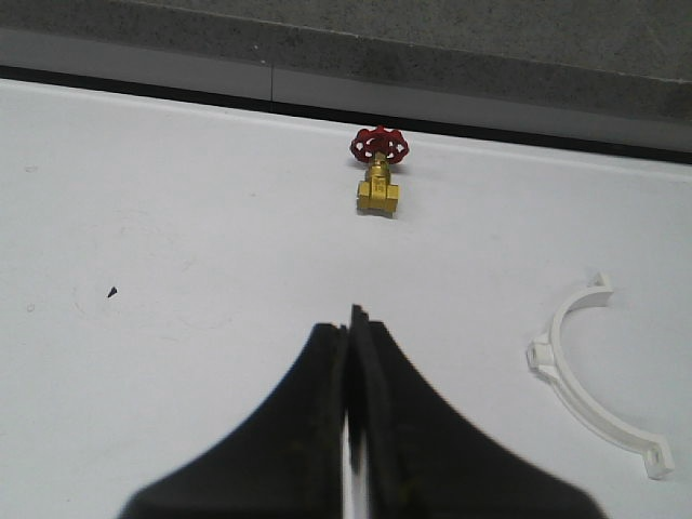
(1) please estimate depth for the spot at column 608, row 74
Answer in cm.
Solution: about 47.5 centimetres
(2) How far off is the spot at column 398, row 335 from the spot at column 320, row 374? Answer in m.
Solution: about 0.295 metres
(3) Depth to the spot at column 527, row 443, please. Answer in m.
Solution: about 0.344 metres
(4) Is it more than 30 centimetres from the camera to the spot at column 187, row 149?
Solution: yes
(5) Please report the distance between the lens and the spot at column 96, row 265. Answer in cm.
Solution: about 39.1 centimetres
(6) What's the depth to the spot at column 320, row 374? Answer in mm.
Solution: about 96 millimetres
